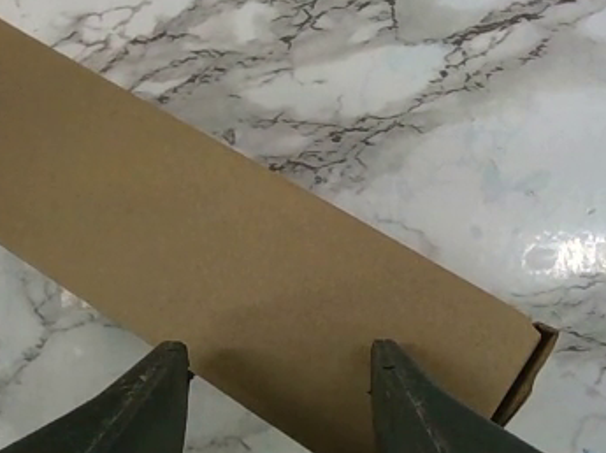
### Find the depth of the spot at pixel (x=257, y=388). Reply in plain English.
The spot at pixel (x=257, y=388) sits 15.3 centimetres from the camera.

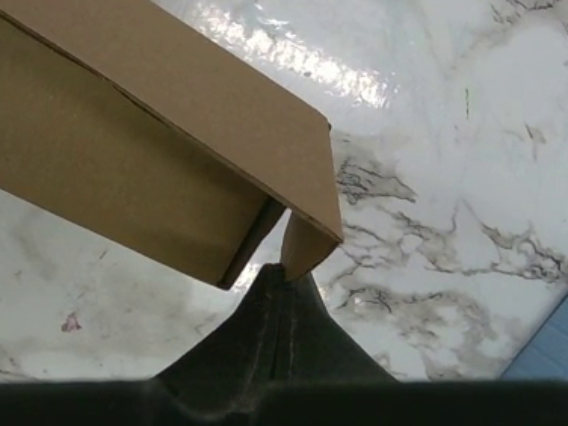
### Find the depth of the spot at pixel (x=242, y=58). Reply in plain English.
The spot at pixel (x=242, y=58) sits 23.1 centimetres from the camera.

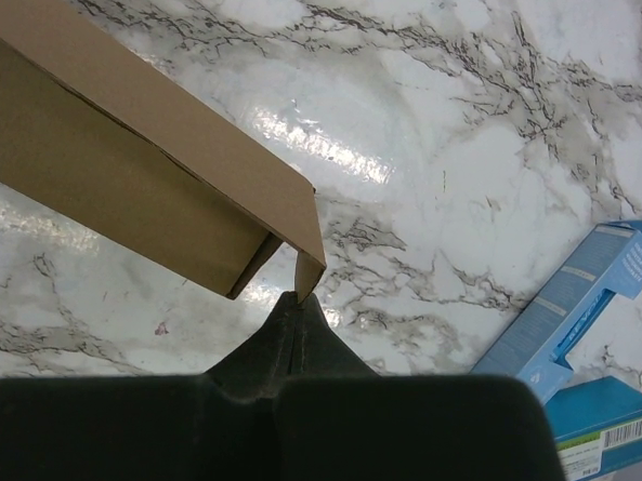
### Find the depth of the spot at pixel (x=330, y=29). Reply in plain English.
The spot at pixel (x=330, y=29) sits 22.9 centimetres from the camera.

